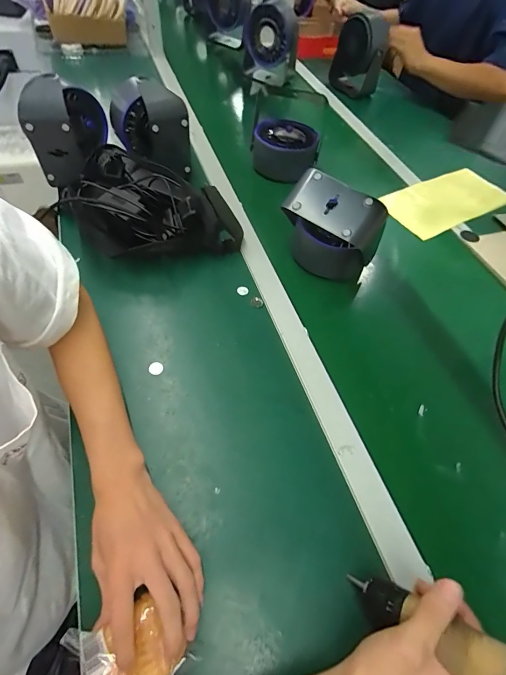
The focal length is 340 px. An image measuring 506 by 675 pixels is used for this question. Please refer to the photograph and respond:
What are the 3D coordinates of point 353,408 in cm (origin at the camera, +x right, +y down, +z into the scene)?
(14.6, 10.2, 49.3)

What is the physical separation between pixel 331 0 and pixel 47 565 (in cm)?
212.3

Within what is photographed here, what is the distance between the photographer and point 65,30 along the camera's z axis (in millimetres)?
996

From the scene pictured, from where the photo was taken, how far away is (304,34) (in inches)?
47.82

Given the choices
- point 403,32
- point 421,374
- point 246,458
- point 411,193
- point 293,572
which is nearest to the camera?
point 293,572

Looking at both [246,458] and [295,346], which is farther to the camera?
[295,346]

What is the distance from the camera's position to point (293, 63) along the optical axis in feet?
3.496

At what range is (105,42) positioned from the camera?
1.020 meters

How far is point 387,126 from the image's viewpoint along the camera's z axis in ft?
3.547

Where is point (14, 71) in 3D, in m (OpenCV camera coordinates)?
(-0.833, -0.929, 1.189)

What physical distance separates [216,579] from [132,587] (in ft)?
0.317

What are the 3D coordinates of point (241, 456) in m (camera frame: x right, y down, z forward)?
(-0.015, 0.145, 0.415)

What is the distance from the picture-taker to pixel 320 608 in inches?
13.12

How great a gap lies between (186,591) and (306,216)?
1.574 ft

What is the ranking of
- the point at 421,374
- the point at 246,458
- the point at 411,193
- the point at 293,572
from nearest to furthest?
the point at 293,572 < the point at 246,458 < the point at 421,374 < the point at 411,193

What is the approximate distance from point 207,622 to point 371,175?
3.190ft

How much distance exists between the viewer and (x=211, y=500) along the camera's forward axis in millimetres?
385

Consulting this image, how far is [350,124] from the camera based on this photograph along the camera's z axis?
3.172 feet

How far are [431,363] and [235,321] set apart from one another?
295mm

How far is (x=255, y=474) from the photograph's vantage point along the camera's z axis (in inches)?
15.96

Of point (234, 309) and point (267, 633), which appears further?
point (234, 309)

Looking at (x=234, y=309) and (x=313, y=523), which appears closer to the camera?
(x=313, y=523)

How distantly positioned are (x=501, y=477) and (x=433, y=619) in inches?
9.38
